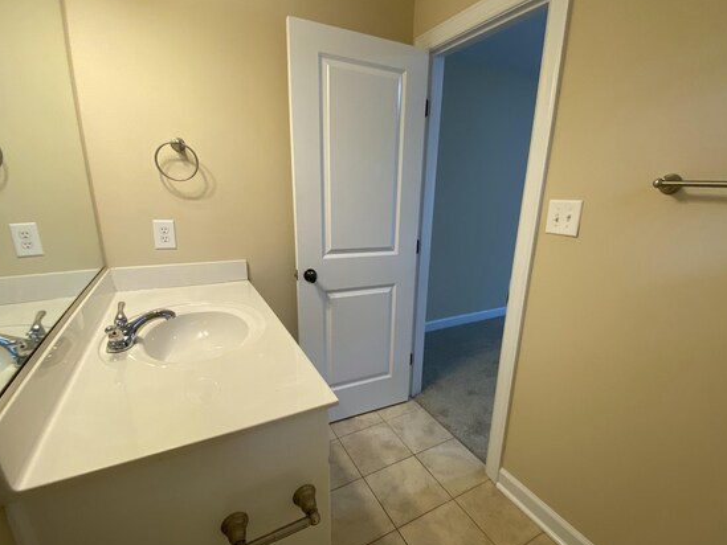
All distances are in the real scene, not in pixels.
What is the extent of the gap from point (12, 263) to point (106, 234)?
2.03ft

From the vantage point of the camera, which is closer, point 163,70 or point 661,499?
point 661,499

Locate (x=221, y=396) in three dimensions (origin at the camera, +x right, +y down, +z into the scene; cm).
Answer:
(-30, 27, 74)

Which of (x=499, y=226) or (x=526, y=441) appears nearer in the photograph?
(x=526, y=441)

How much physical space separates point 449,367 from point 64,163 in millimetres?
2344

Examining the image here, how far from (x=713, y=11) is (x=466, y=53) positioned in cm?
216

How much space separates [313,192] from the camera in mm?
1576

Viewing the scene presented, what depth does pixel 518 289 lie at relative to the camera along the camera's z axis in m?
1.30

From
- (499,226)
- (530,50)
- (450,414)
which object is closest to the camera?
(450,414)

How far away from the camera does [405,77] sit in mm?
1634

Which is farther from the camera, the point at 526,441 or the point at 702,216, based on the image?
the point at 526,441

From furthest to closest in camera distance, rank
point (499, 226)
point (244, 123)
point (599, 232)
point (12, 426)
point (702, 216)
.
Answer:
1. point (499, 226)
2. point (244, 123)
3. point (599, 232)
4. point (702, 216)
5. point (12, 426)

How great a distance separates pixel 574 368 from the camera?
1147mm

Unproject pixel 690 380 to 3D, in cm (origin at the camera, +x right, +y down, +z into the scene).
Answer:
(88, 29, 86)

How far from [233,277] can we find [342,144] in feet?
2.56

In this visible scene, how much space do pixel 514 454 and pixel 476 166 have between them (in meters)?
2.38

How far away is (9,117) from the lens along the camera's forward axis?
0.91 metres

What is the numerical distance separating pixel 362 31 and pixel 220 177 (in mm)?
959

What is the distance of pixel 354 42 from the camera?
5.00ft

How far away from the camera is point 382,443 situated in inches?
68.2

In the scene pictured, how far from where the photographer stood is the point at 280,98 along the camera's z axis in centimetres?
158

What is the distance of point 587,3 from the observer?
1018mm

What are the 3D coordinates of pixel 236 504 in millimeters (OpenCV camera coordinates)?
(-254, 469, 687)
